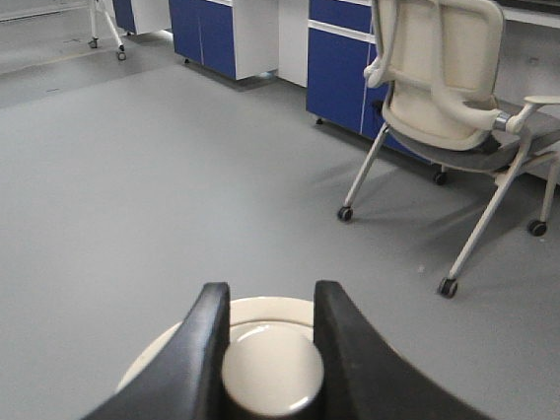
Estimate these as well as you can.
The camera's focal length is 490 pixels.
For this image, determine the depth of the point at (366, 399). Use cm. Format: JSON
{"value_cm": 7.3}
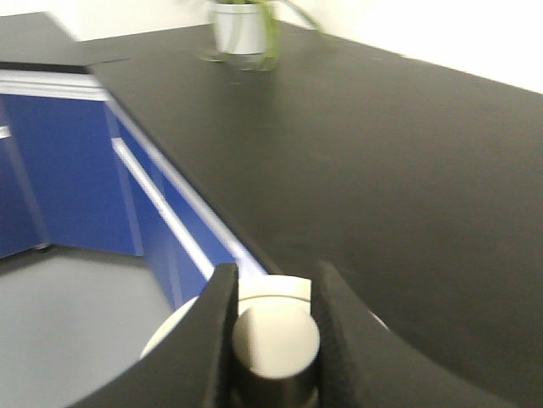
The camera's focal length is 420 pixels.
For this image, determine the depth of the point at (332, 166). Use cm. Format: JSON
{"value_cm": 63.6}
